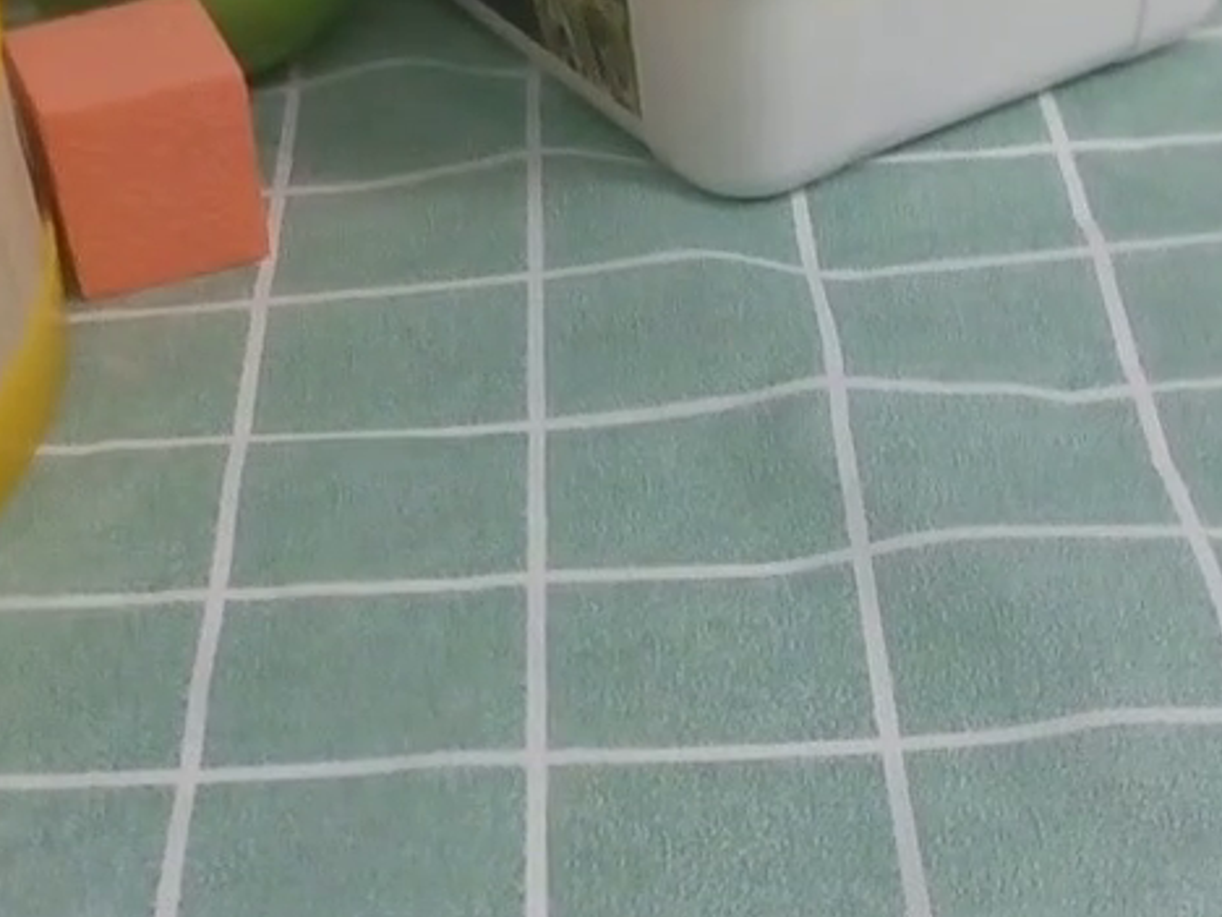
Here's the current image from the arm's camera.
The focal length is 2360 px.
In this image, the depth of the orange cube is roughly 399 mm.
The real-world width of the orange cube is close to 36 mm.
